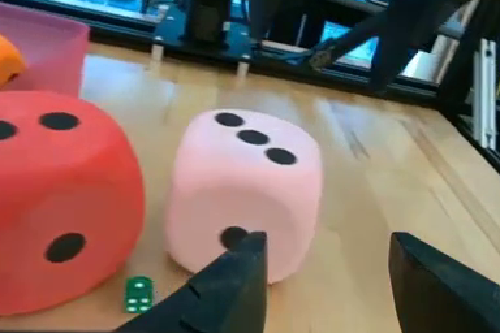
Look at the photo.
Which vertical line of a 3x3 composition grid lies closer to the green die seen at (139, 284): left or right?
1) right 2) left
2)
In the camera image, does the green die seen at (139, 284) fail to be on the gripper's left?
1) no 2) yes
1)
